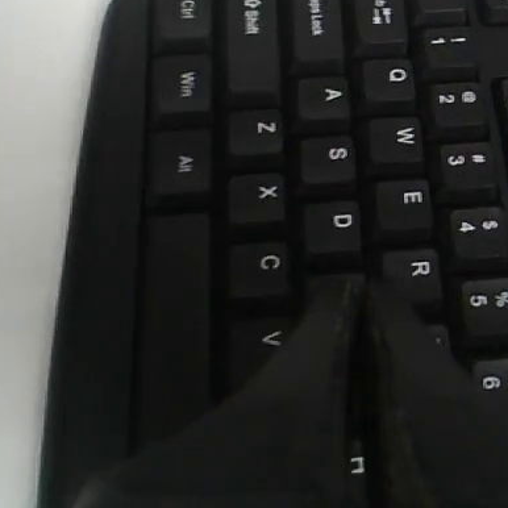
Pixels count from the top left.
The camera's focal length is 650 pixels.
Going 100 millimetres along the direction the fingers point: short of the keyboard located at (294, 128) still? Return a boolean. Answer: False
Specify the displacement of the fingertips to the key located at (253, 79), resolved along the gripper's left-right, up-down and forward-back axes. No need to be exact. Use a full sentence. Answer: Measured from the fingertips in the gripper frame, the key located at (253, 79) lies 28 millimetres left, 36 millimetres up and 77 millimetres forward.
what's the in-plane offset to the keyboard from the tool tip's line
No need to be exact. Use a full sentence. Answer: Depth aside, aligning with the keyboard needs a move of 16 millimetres left and 24 millimetres up.
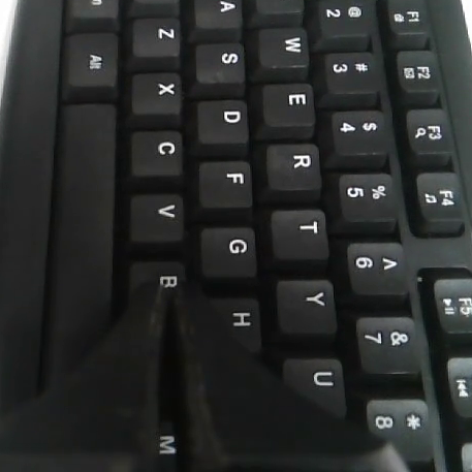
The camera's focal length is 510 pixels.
Going 29 millimetres along the direction the fingers point: short of the key located at (283, 107) still? Return a boolean. Answer: True
Specify the displacement of the fingertips to the keyboard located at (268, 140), resolved along the gripper's left-right, up-down and forward-back axes. No need to be exact. Use a full sentence. Answer: Measured from the fingertips in the gripper frame, the keyboard lies 29 millimetres right, 39 millimetres up and 41 millimetres forward.
what's the in-plane offset to the key located at (283, 107) from the tool tip's line
No need to be exact. Use a full sentence. Answer: Depth aside, aligning with the key located at (283, 107) needs a move of 33 millimetres right and 48 millimetres up.
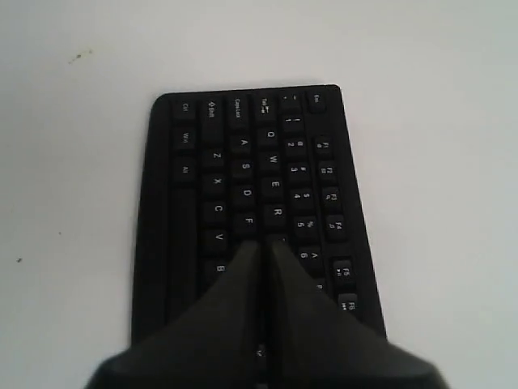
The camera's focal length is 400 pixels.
Going 300 millimetres along the direction the fingers point: short of the keyboard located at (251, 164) still? Return a boolean. Answer: False
